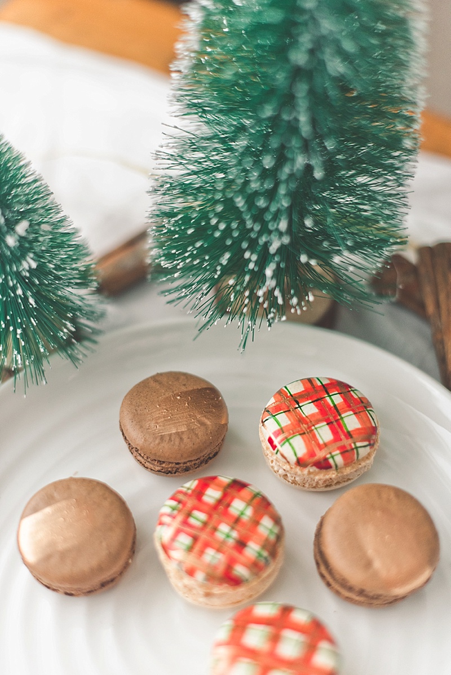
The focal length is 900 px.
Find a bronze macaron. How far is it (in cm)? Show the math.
Location: (77, 536)
Edge pixels: (31, 498), (122, 574)
Size in the image = √((122 − 31)² + (574 − 498)²) = 119 px
Actual size ≈ 4.2 cm
Distance = focal length × actual size / size in the image = 900 × 4.2 / 119 = 31.8 cm
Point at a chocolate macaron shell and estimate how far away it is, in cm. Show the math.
Location: (376, 545)
Edge pixels: (317, 565), (434, 525)
Size in the image = √((434 − 317)² + (565 − 525)²) = 124 px
Actual size ≈ 4.3 cm
Distance = focal length × actual size / size in the image = 900 × 4.3 / 124 = 31.2 cm
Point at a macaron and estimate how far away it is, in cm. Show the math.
Location: (219, 541)
Edge pixels: (190, 481), (249, 599)
Size in the image = √((249 − 190)² + (599 − 481)²) = 132 px
Actual size ≈ 4.7 cm
Distance = focal length × actual size / size in the image = 900 × 4.7 / 132 = 32.0 cm
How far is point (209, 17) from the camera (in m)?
0.306
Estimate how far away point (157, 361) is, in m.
0.393
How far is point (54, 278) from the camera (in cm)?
34.9
